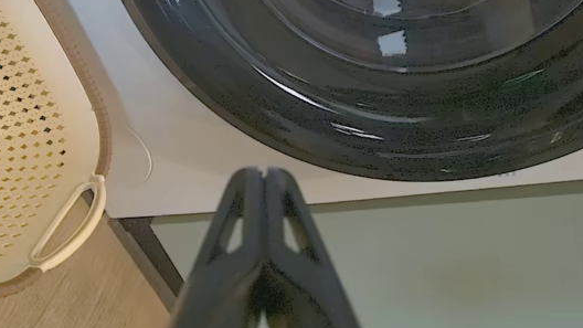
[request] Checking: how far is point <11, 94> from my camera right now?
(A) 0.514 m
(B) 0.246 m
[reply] A
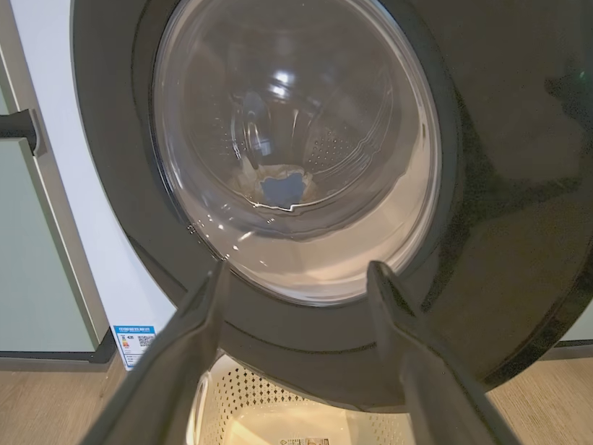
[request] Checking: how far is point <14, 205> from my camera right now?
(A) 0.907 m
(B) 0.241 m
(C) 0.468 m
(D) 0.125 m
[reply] C
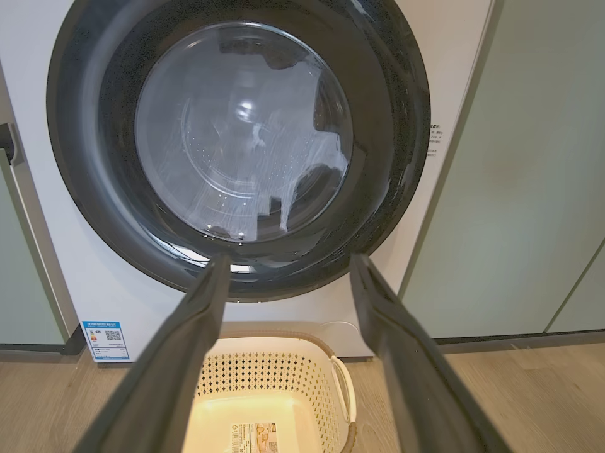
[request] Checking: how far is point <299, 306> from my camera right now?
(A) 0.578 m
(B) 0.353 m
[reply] A
